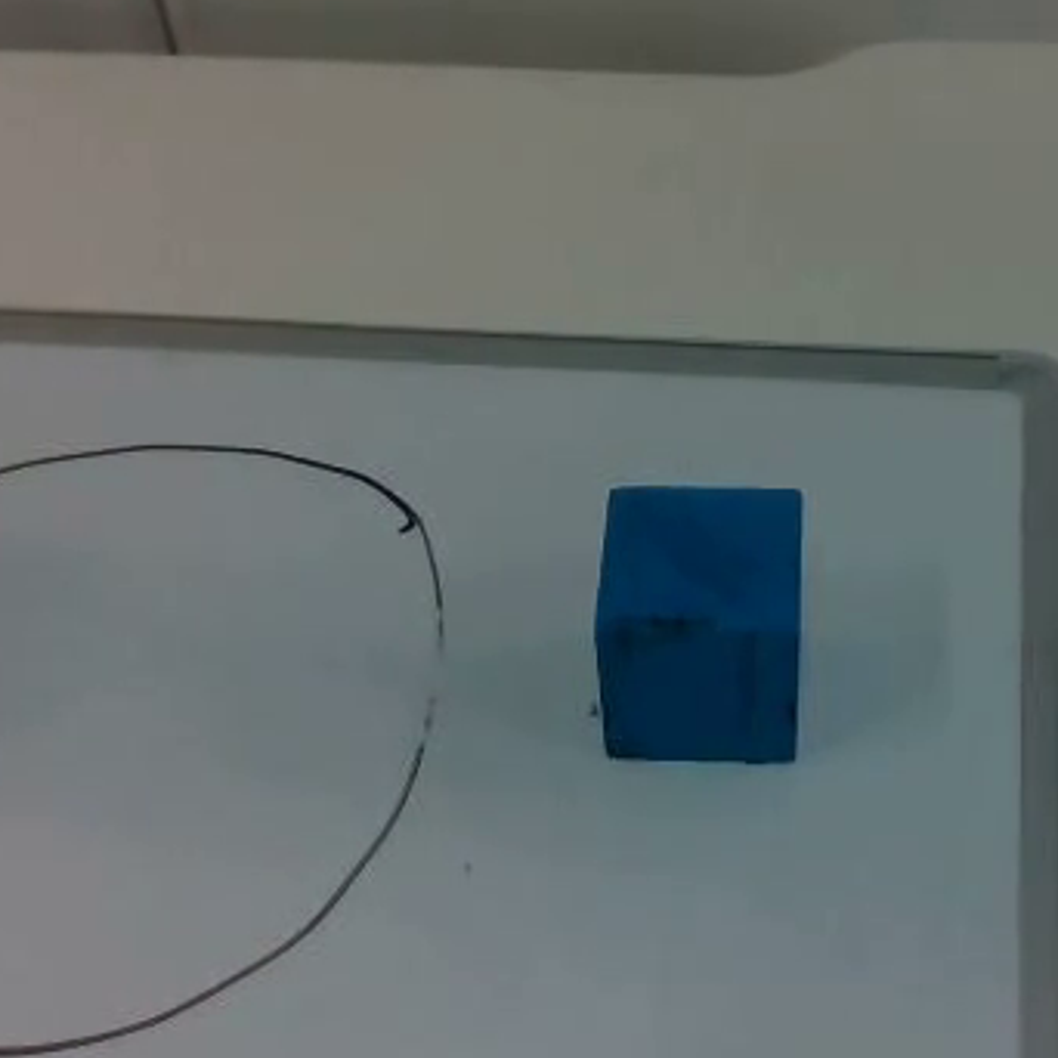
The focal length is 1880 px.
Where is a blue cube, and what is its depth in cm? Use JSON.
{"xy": [703, 564], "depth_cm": 45.0}
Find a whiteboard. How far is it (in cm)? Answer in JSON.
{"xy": [119, 694], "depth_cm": 49.3}
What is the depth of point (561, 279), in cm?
61.7
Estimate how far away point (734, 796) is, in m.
0.47
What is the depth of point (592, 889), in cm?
45.0
